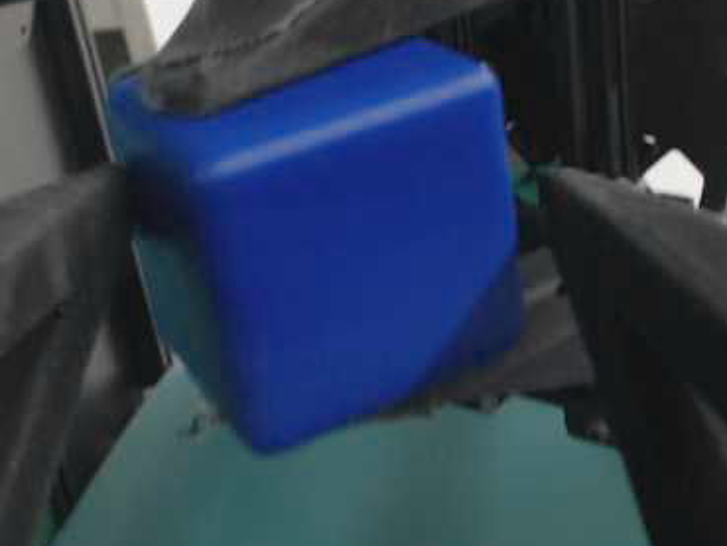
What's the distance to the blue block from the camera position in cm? ~14.5 cm
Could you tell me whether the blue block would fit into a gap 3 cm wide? no
